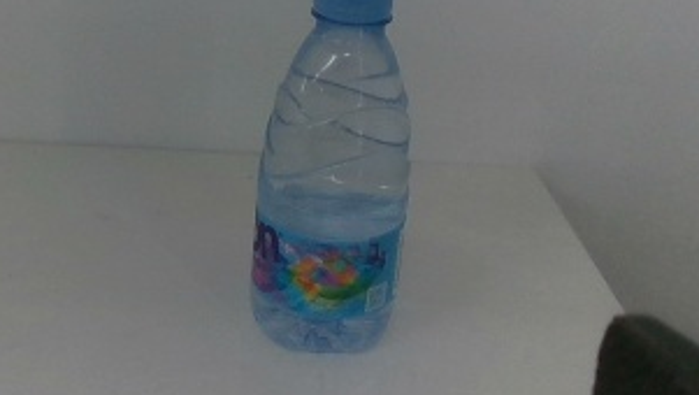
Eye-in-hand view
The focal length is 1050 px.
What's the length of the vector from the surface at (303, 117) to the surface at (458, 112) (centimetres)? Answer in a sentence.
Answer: The real-world distance between the surface at (303, 117) and the surface at (458, 112) is approximately 25.3 cm.
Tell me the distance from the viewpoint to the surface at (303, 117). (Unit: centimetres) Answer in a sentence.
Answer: Along the camera's viewing axis, the surface at (303, 117) is 43.4 cm out.
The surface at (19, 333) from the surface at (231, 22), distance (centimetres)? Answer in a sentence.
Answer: The surface at (231, 22) lies at a distance from the surface at (19, 333) of about 23.9 cm.
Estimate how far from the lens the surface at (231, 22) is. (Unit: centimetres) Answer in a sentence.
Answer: The estimated depth of the surface at (231, 22) from the camera is 62.3 cm.
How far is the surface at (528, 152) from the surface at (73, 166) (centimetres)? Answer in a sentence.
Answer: The straight-line distance between the surface at (528, 152) and the surface at (73, 166) is 28.8 cm.
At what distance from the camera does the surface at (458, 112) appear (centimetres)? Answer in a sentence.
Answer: The surface at (458, 112) appears at a camera distance of 67.1 cm.
